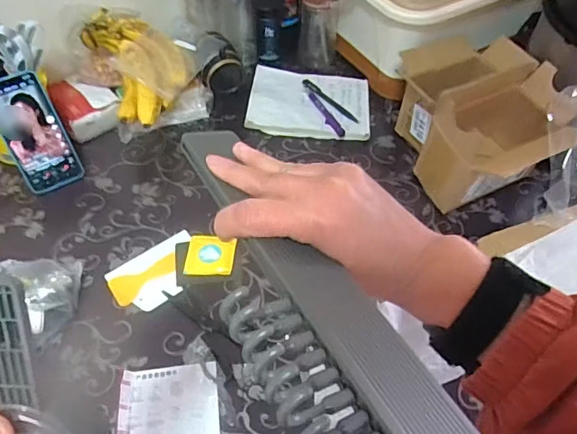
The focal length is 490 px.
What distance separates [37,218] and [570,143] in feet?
2.421

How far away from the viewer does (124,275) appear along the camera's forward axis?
2.155ft

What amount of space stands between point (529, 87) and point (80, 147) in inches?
27.60

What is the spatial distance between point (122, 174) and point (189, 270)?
22.5cm

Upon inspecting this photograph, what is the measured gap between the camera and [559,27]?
2.285 ft

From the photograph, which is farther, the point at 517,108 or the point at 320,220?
the point at 517,108

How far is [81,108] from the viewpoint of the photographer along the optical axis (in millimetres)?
792

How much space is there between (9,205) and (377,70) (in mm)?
644

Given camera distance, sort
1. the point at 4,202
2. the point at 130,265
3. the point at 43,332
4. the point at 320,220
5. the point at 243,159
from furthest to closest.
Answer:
the point at 4,202
the point at 130,265
the point at 43,332
the point at 243,159
the point at 320,220

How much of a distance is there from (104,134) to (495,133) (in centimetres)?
63.3

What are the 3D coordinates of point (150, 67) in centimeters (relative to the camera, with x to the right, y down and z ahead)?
(-21.9, -23.8, 77.3)

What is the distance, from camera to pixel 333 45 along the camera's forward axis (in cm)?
91.1

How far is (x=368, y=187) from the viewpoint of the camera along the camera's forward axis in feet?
0.906

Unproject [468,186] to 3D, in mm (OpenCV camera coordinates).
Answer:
(253, -43, 686)

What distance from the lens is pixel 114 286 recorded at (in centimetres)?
64.8

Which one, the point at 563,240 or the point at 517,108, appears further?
the point at 517,108

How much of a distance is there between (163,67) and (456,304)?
65.6cm

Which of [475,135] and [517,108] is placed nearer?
[475,135]

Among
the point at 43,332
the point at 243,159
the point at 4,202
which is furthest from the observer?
the point at 4,202

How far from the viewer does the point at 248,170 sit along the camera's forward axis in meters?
0.290

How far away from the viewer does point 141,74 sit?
757mm

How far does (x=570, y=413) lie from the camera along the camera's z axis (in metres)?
0.224

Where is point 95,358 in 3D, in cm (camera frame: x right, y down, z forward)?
(-23.6, 17.3, 59.5)
